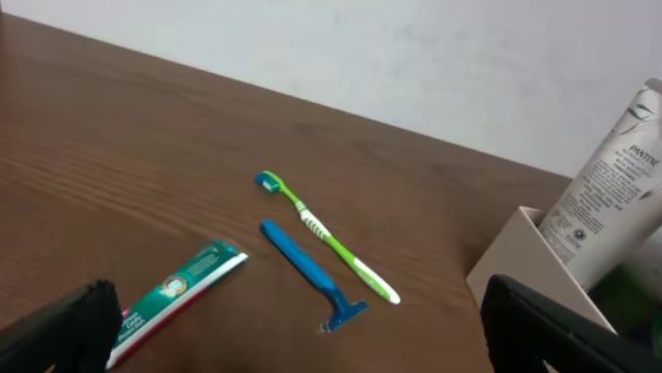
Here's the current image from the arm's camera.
Say someone nudges the teal toothpaste tube at <220, 259> straight away from the middle of the picture. Would it slide left or right?
left
Scanning the photo from the right edge inward, does the teal toothpaste tube at <220, 259> show up earlier than the white Pantene tube at <604, 217>?
no
A sideways reach starts at the long blue handle at <316, 276> and ends at the white Pantene tube at <604, 217>. Which image direction is that, right or left?
right
